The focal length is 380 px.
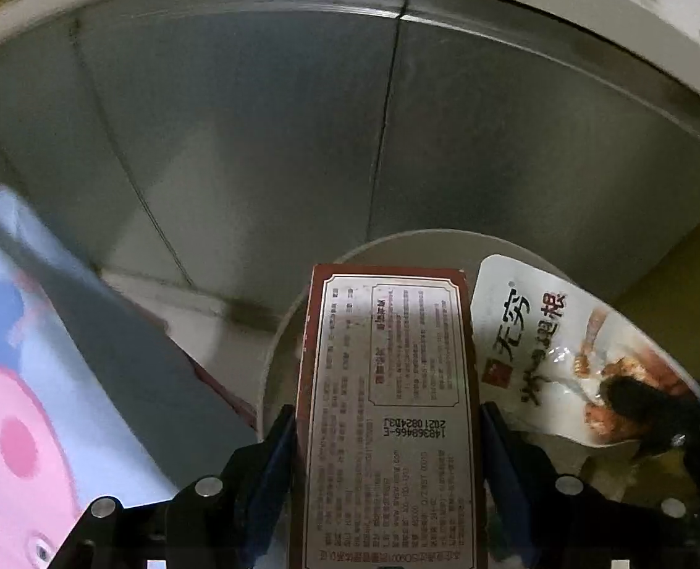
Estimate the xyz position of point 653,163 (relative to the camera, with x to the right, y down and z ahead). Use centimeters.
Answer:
(27.7, -12.1, 25.6)

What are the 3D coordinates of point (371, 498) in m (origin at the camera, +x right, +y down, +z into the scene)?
(0.005, 0.059, 0.094)

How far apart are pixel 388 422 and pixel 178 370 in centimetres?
20.6

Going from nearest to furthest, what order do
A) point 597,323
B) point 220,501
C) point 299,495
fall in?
point 220,501, point 299,495, point 597,323

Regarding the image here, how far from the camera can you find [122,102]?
36.3cm

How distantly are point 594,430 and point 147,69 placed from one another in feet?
1.575

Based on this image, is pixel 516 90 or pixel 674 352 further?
pixel 674 352

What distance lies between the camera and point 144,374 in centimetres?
20.3

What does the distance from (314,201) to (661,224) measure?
40.8 centimetres

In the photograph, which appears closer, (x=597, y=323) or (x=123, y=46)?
(x=597, y=323)

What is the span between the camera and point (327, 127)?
351 mm

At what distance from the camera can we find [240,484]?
0.078 meters

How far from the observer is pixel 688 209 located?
273 millimetres

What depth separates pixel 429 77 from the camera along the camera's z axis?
27.6cm

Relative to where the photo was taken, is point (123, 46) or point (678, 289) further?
point (678, 289)

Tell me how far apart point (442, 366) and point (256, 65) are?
318 millimetres

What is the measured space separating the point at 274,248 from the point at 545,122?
1.373 ft

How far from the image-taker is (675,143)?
227mm

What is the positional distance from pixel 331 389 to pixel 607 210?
36.3cm

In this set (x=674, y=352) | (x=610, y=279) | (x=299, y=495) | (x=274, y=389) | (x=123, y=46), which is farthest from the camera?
(x=610, y=279)

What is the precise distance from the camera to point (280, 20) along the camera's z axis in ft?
0.848

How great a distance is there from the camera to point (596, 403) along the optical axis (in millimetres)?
134

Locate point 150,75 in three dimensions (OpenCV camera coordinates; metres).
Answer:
(-0.220, -0.229, 0.325)
